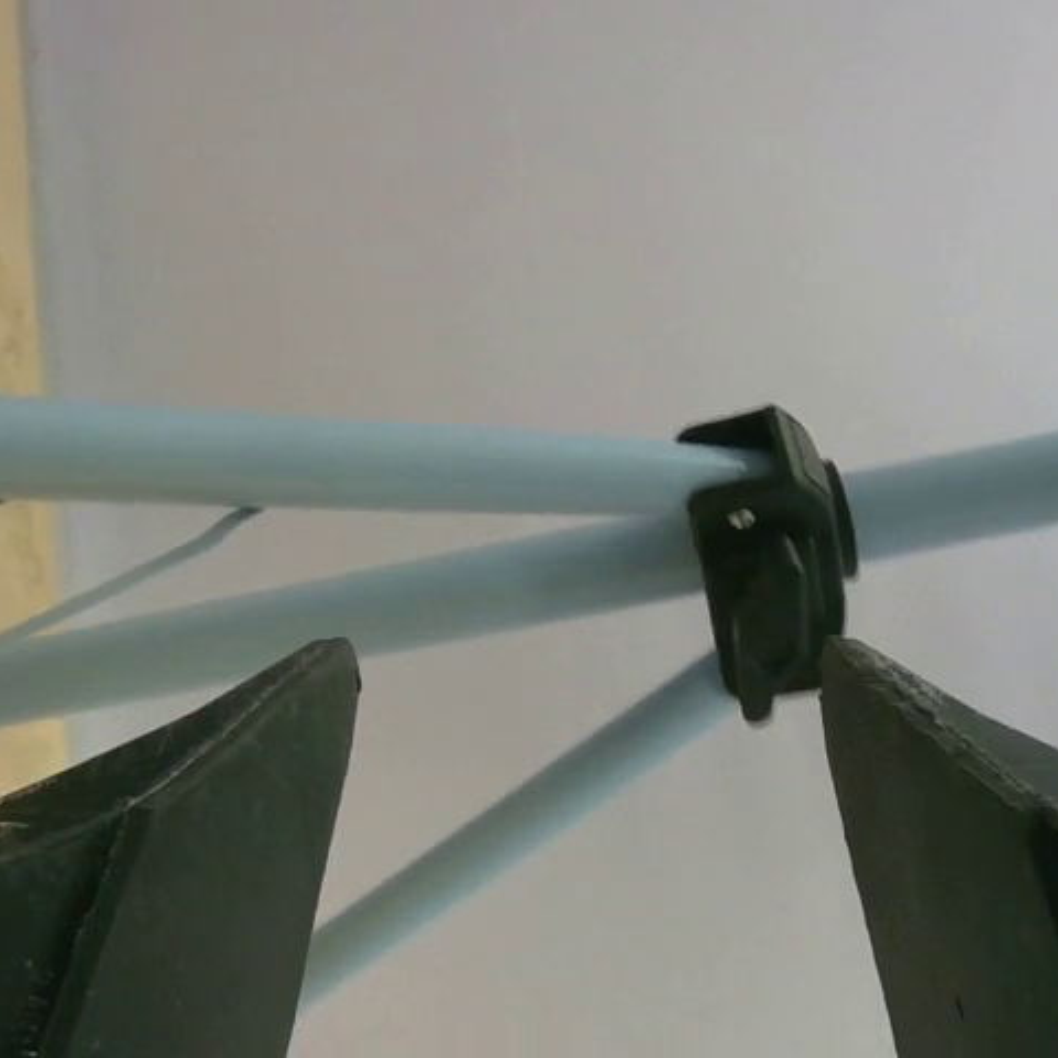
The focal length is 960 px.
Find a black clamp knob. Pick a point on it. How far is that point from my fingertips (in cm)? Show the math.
Where the fingertips would meet: at (580, 711), depth ≈ 14.8 cm
Black clamp knob: at (772, 527), depth ≈ 17.1 cm
Ahead = object depth - fingertip depth = 17.1 - 14.8 = 2.3 cm
Right of the fingertips ≈ 3.4 cm
Down from the fingertips ≈ -2.9 cm
Straight-line distance = sqrt(ahead^2 + right^2 + down^2) = sqrt(2.3^2 + 3.4^2 + (-2.9)^2) = 5.0 cm
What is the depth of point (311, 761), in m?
0.12
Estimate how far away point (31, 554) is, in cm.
40.8
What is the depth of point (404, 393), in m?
0.46
